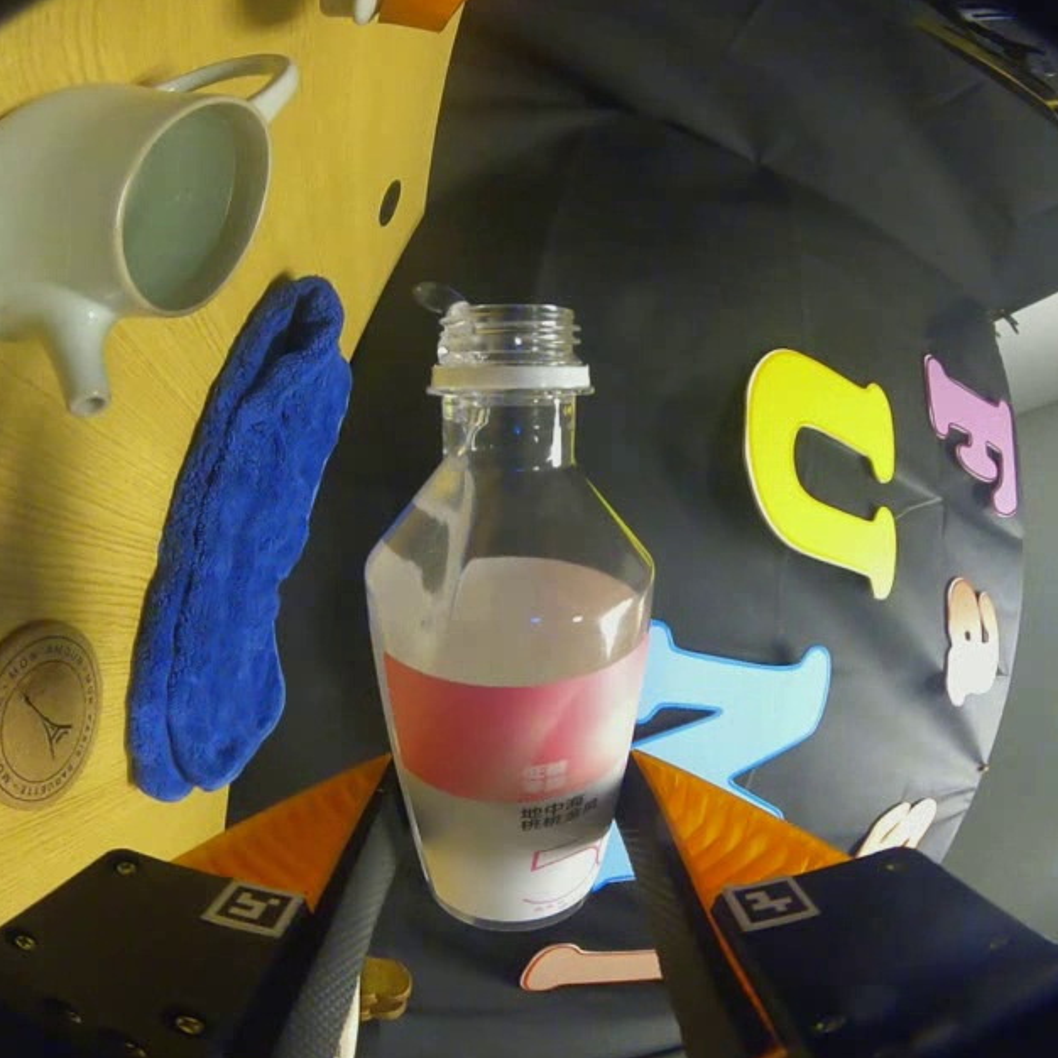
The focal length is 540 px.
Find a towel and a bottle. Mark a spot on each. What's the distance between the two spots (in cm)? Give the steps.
Towel: pixel (207, 683), depth ≈ 25.5 cm
Bottle: pixel (507, 577), depth ≈ 8.7 cm
Gap across the image ≈ 18.5 cm
Depth gap = 25.5 - 8.7 = 16.8 cm
Total distance = √(gap across the image² + depth gap²) = √(18.5² + 16.8²) = 25.0 cm
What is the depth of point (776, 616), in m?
0.58
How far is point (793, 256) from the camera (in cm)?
59.8
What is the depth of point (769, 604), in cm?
58.2
